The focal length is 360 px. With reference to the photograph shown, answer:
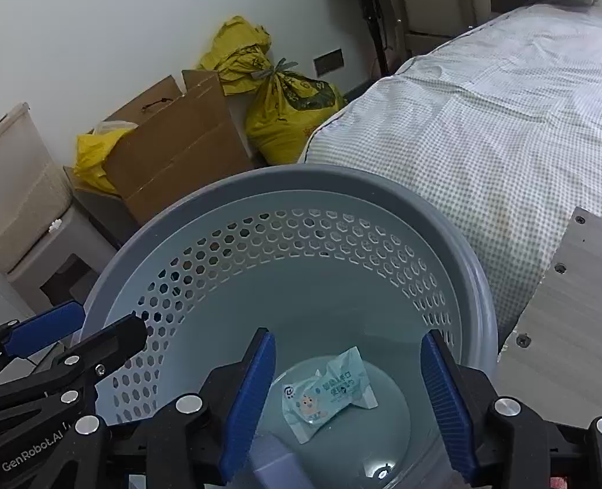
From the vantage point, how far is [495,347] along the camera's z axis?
0.142 m

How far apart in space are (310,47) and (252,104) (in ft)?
1.323

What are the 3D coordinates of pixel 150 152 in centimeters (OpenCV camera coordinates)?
(-39.1, -23.1, 84.1)

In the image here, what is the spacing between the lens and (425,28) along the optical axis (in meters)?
1.046

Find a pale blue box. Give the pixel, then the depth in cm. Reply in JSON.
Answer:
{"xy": [284, 478], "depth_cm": 22.4}

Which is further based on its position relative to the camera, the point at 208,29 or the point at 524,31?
the point at 208,29

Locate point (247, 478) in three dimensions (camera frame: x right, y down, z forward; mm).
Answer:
(-46, 175, 227)

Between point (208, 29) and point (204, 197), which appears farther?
point (208, 29)

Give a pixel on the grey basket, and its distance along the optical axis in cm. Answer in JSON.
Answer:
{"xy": [471, 277], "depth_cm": 16.6}

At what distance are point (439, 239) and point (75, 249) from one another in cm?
88.5

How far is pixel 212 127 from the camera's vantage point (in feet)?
3.099

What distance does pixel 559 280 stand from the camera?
169 mm

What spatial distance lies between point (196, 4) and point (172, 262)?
3.694 feet

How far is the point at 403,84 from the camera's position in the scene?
21.91 inches

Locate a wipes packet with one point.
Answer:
[328, 390]

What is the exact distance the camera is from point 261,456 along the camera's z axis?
23.8 centimetres

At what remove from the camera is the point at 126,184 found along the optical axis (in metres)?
0.832

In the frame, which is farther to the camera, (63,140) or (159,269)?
(63,140)

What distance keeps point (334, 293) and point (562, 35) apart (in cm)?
91.1

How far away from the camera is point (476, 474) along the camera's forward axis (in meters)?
0.057
